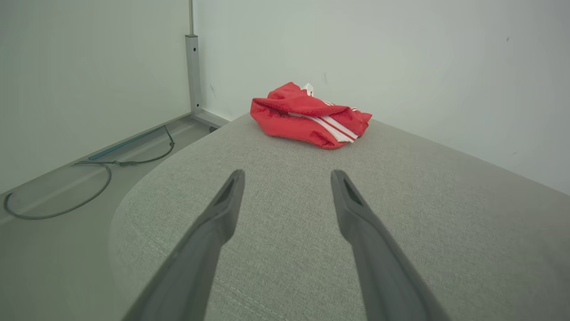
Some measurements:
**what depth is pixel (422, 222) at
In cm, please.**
25 cm

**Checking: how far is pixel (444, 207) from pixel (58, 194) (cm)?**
92 cm

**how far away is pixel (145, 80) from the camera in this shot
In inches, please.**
27 in

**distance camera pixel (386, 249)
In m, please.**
0.06 m

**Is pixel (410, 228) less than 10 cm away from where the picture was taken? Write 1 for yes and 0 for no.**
0

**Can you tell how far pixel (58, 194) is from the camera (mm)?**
596 mm

